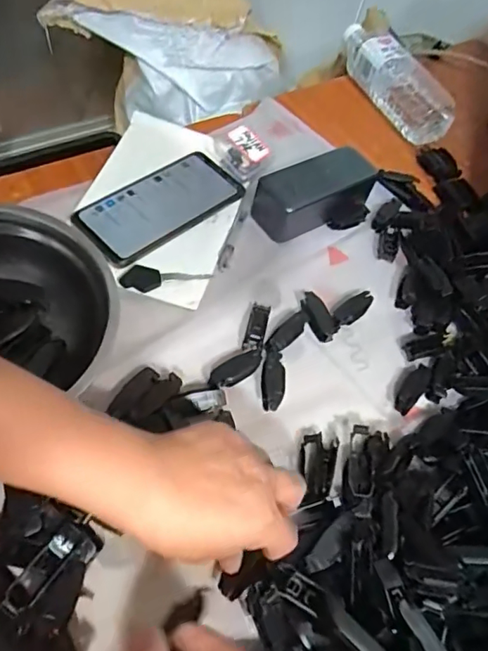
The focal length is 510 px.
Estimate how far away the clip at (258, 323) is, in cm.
45.3
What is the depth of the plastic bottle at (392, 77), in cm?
65.7
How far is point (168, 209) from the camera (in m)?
0.503
